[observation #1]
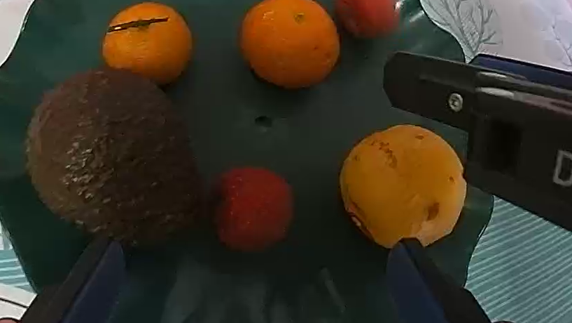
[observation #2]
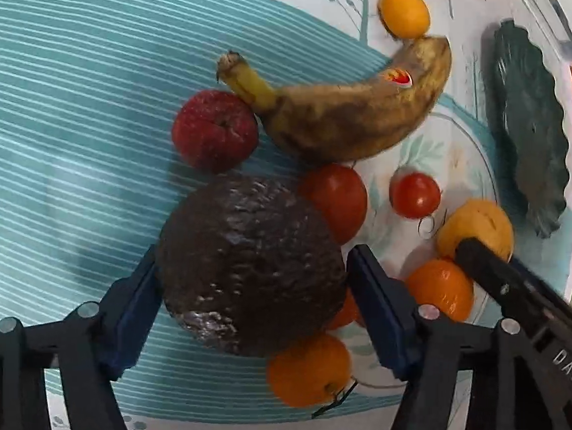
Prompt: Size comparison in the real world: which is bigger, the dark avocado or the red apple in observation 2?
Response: the dark avocado

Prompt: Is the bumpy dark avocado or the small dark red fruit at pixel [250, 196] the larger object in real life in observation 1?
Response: the bumpy dark avocado

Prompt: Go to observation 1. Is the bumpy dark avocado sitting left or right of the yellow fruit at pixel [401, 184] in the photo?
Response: left

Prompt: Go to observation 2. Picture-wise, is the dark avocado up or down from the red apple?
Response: down

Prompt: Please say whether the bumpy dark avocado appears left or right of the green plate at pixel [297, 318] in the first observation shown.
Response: left

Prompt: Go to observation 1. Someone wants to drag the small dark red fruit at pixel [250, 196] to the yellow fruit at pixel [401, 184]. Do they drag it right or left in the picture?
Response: right

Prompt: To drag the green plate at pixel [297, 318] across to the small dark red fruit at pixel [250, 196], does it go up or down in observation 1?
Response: up

